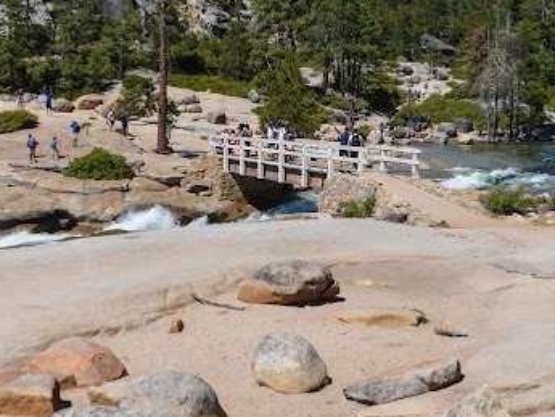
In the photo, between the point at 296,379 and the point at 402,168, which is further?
the point at 402,168

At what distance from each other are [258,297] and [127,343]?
8.53 feet

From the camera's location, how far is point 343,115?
66.3 m

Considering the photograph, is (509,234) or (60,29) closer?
(509,234)

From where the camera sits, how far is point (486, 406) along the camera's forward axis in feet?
17.2

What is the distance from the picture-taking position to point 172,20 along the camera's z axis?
48.8 meters

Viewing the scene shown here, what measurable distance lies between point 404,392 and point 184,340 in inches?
150

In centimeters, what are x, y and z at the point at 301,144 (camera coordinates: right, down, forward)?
(104, -273, 2999)

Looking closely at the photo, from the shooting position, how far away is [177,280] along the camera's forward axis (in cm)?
1342

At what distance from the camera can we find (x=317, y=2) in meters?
75.5

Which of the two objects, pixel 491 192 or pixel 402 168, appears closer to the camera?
pixel 491 192

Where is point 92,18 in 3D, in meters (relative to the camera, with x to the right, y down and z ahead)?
(-17.73, -18.33, 68.78)

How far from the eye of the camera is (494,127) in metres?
66.3

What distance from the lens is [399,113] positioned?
2775 inches

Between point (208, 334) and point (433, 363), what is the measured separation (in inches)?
147

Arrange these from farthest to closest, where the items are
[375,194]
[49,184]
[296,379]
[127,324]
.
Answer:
[49,184], [375,194], [127,324], [296,379]

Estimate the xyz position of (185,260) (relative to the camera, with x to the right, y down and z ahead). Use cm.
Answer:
(-192, 106, 1542)

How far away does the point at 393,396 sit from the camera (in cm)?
778

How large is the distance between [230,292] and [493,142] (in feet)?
183

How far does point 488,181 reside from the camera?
38733 mm

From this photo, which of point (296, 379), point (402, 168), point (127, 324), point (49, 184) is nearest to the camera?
point (296, 379)

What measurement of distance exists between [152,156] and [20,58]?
31572mm

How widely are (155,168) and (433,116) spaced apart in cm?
4338
